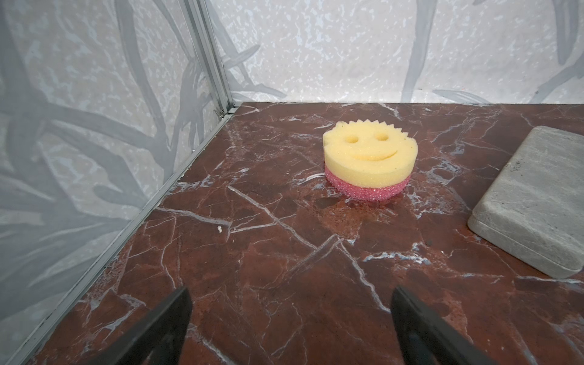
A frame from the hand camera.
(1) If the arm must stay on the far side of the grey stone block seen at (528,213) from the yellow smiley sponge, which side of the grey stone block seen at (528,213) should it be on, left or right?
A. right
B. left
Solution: A.
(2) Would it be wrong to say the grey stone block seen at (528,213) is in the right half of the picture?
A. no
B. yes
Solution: A.
